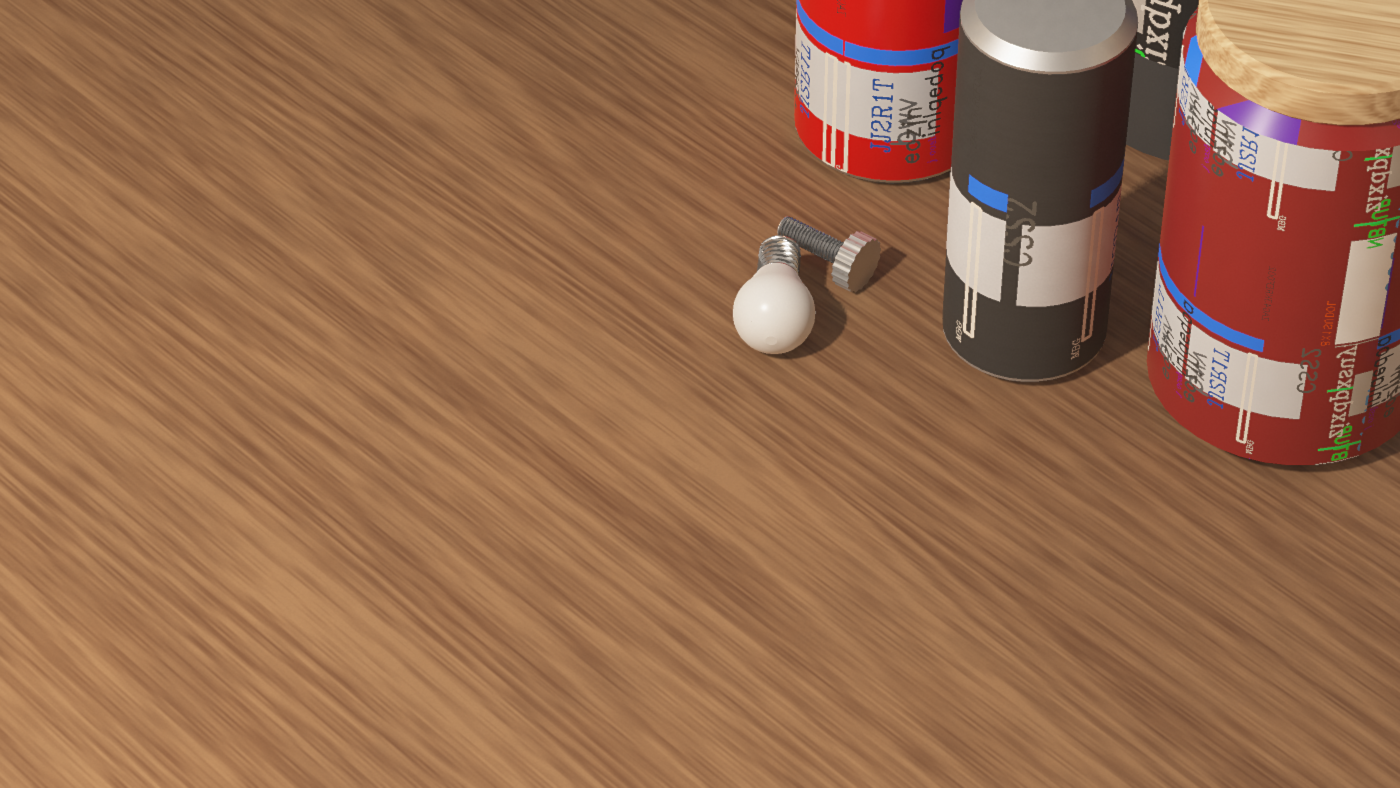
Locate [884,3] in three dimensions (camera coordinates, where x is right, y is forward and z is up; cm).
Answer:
(6.0, 117.4, 12.6)

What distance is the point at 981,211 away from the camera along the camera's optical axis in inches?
43.93

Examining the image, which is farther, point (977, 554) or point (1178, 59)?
point (1178, 59)

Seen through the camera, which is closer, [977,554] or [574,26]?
[977,554]

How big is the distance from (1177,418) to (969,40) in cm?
14.5

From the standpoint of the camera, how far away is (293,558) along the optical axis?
1.107 metres

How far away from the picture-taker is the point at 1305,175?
1.046m

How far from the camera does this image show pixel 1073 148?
1.090 m

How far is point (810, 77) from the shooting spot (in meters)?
1.215

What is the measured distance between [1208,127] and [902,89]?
16.2 centimetres

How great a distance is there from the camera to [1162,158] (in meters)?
1.240

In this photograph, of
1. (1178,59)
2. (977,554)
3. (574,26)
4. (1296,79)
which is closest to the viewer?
(1296,79)

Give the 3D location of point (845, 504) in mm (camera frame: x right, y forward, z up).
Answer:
(45, 1123, -34)

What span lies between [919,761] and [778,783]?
0.042 m

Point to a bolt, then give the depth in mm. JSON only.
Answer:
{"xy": [844, 256], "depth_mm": 1181}

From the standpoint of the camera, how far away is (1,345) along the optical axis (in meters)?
1.176

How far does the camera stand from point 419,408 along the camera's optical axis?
1.154 metres

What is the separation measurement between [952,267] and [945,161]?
88 millimetres
